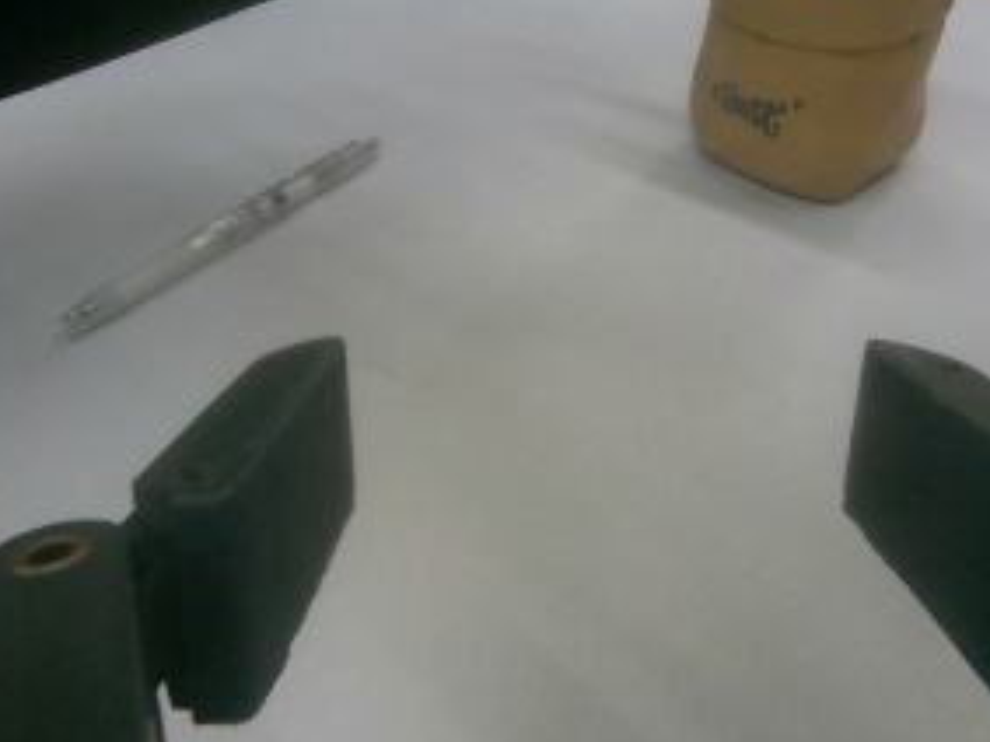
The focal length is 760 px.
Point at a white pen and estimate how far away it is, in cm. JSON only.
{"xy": [288, 197], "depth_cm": 30.9}
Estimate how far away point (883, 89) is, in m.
0.248
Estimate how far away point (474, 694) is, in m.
0.164
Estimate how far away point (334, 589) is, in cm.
18.6
